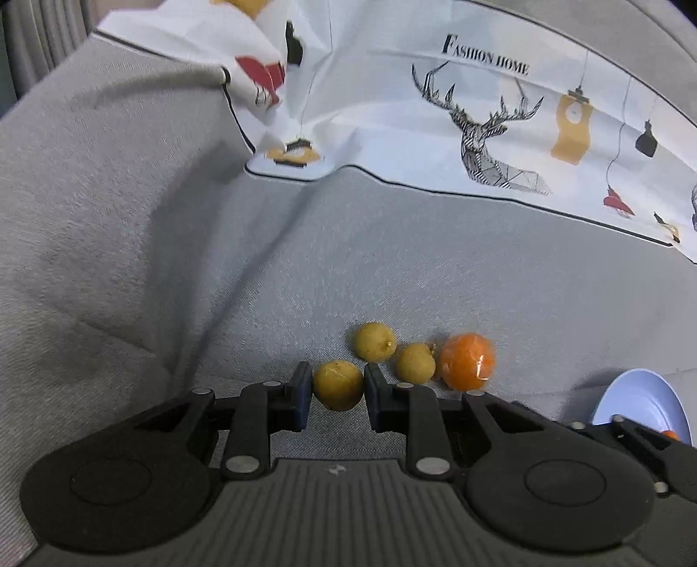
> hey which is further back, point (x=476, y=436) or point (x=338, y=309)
Point (x=338, y=309).
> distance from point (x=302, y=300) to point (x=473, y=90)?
35.2 cm.
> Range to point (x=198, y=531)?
3.9 cm.
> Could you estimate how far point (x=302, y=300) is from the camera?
23.4 cm.
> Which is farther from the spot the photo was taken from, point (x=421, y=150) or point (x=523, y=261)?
Point (x=421, y=150).
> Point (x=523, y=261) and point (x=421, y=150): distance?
17.7 cm.
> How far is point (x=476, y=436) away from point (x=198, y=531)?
7.1 cm.
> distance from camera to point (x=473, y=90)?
33.9 cm.
